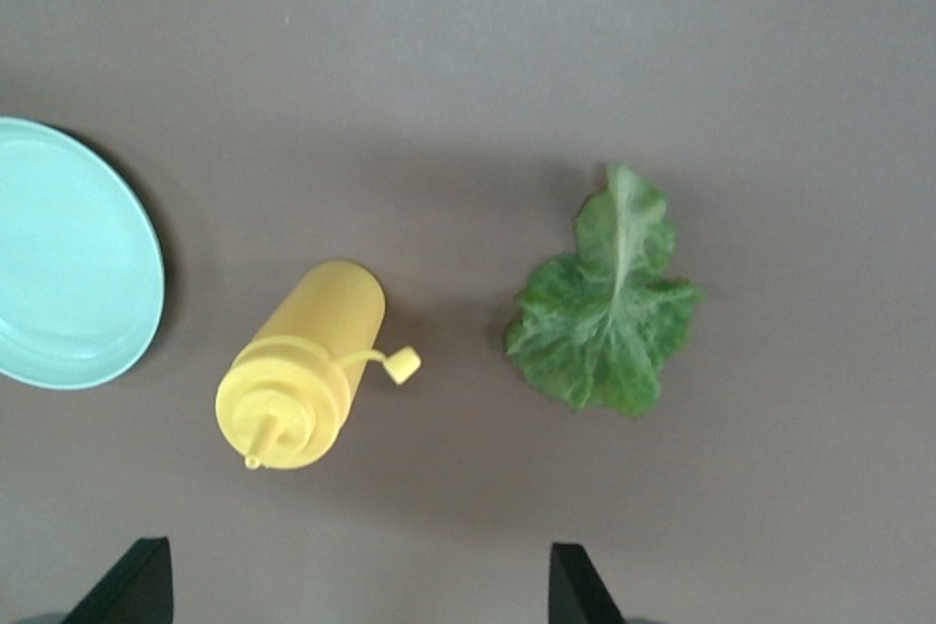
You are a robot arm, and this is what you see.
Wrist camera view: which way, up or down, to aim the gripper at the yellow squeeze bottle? up
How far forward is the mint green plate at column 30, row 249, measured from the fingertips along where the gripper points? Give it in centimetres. 32.1
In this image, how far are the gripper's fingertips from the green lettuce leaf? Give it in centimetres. 29.8
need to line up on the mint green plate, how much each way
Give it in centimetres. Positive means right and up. (-26.6, +7.9)
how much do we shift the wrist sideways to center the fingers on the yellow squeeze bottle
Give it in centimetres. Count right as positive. -3.8
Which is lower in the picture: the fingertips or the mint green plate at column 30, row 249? the fingertips
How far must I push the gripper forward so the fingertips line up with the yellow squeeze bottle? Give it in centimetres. 14.4
